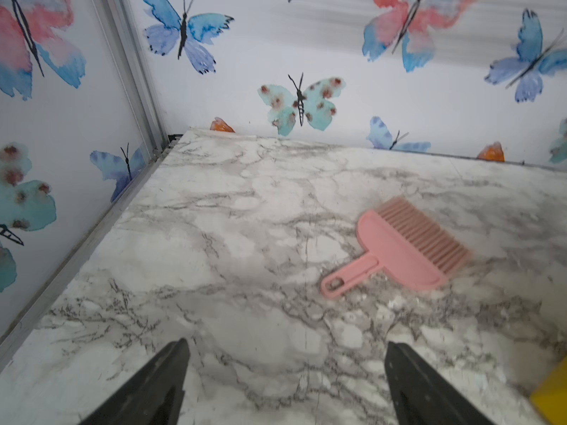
How far to the side of the end effector does the pink brush near (x=405, y=250) lie? Measure in m.
0.144 meters right.

Along the approach direction, how far must the gripper still advance to reach the pink brush near (x=405, y=250)? Measure in m.
0.175 meters.

